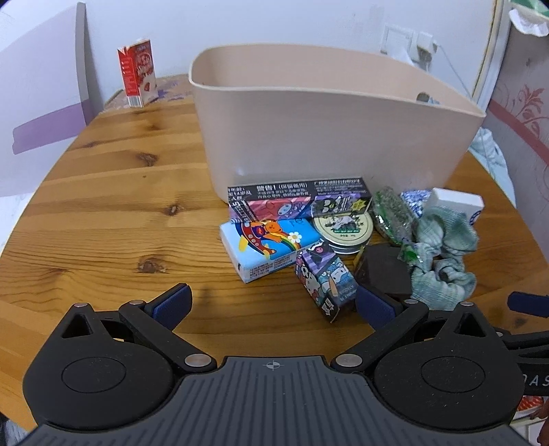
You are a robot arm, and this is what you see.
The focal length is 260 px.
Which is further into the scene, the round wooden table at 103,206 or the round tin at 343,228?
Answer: the round wooden table
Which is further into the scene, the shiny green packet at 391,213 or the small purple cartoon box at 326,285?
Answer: the shiny green packet
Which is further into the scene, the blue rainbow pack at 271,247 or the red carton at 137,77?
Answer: the red carton
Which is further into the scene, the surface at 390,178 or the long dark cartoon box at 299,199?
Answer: the surface at 390,178
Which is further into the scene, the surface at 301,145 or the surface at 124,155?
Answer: the surface at 124,155
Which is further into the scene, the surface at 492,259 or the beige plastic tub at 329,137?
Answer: the surface at 492,259
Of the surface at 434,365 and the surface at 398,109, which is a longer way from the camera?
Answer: the surface at 398,109
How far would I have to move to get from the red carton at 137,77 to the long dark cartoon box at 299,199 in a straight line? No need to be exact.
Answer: 16 inches
